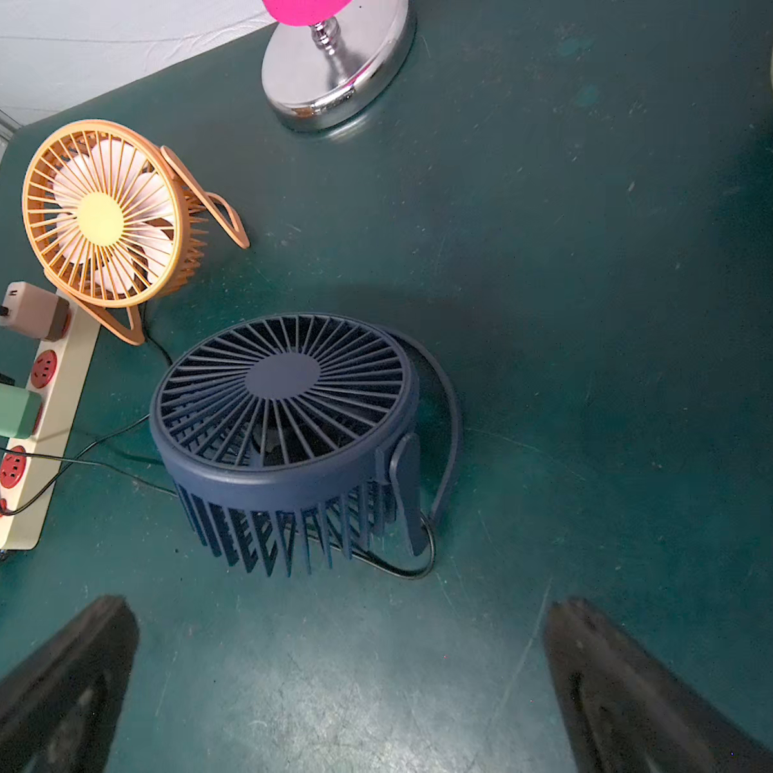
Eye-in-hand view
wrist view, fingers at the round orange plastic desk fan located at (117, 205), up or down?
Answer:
up
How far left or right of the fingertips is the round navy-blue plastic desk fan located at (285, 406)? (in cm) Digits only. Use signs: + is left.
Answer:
2.1
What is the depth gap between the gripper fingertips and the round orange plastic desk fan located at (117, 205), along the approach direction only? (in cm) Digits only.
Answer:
30.3
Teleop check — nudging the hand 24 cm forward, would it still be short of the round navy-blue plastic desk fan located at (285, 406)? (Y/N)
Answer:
N
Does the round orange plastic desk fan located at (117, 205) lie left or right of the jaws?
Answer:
left
